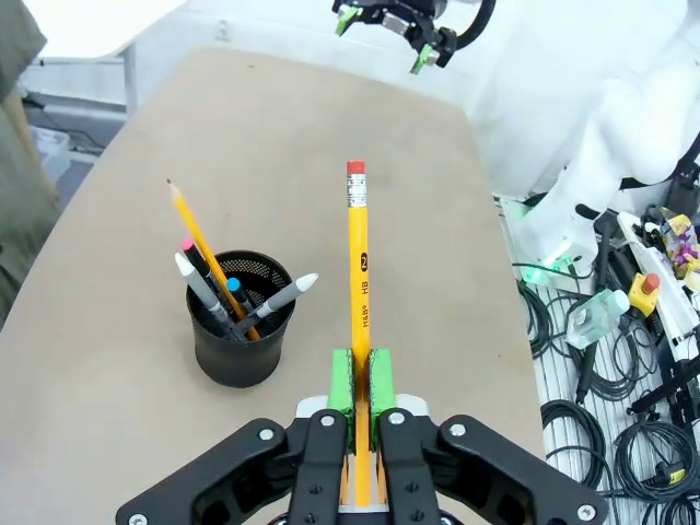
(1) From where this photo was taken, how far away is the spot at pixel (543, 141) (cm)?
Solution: 191 centimeters
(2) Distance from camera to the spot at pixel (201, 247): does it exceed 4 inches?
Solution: yes
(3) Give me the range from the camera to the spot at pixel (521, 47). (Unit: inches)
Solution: 60 inches
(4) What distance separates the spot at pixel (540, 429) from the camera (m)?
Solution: 0.39 meters
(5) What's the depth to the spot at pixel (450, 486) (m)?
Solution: 0.11 meters
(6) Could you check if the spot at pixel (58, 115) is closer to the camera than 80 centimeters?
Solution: no
